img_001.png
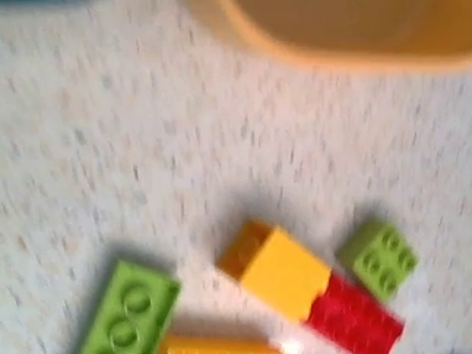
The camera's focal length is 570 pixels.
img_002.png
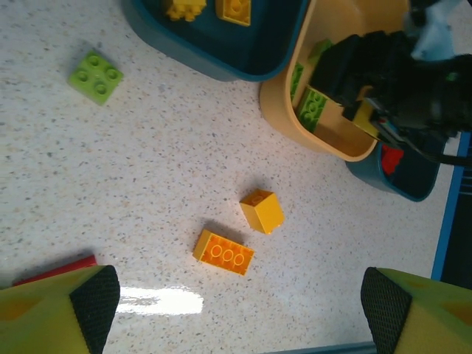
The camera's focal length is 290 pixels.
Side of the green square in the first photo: right.
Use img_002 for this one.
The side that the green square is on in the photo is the left.
